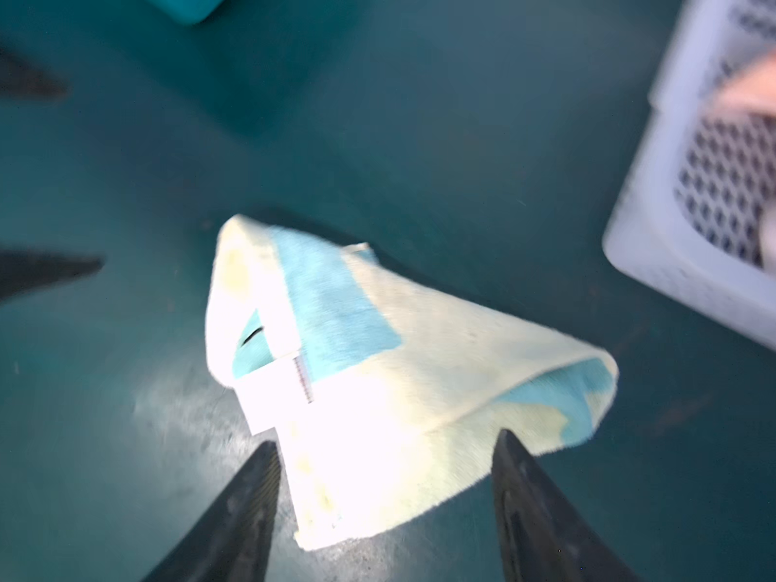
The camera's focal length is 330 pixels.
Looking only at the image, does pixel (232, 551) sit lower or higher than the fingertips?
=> lower
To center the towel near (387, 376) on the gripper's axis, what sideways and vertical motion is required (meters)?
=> 0.011 m to the right; 0.041 m down
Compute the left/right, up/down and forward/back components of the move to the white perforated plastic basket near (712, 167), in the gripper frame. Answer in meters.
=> 0.243 m to the right; 0.045 m up; 0.172 m forward
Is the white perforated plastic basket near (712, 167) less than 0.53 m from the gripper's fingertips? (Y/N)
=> Y
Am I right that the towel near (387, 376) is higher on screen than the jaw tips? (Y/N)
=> Y
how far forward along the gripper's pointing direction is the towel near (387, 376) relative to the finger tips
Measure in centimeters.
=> roughly 7.4 cm
